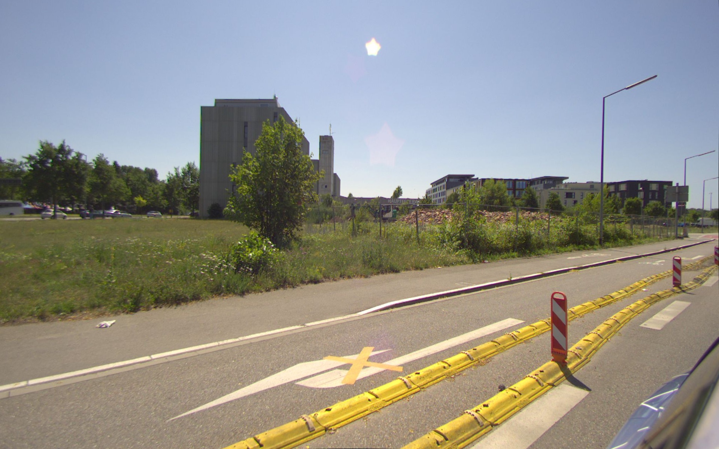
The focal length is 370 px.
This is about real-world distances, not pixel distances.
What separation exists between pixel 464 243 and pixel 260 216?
26.4 feet

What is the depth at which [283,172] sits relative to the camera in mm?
15498

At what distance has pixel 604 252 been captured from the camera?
56.4 feet

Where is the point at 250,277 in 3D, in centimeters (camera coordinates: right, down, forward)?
(-210, 112, 751)

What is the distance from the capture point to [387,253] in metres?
12.4

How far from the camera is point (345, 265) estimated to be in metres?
9.01

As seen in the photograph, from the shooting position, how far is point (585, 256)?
15449mm

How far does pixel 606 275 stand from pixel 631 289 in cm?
300

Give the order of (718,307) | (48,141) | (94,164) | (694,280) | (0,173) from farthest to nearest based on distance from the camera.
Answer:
(0,173)
(94,164)
(48,141)
(694,280)
(718,307)

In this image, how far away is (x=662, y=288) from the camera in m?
8.58

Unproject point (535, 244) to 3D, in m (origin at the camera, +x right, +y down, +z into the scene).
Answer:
(8.10, 1.02, 16.64)

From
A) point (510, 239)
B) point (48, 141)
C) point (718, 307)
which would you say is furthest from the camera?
point (48, 141)

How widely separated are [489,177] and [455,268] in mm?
66058

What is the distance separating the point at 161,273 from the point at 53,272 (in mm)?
2642

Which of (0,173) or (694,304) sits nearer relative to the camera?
(694,304)

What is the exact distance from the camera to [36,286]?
6.31 metres

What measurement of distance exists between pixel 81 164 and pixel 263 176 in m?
50.8

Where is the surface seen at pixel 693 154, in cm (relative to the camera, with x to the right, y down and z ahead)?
(3617, -673, 3968)

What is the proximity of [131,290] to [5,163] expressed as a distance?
303 ft

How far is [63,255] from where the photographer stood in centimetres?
968

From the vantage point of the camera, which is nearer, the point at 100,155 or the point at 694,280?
the point at 694,280

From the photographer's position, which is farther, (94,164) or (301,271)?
(94,164)

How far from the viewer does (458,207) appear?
14.5m
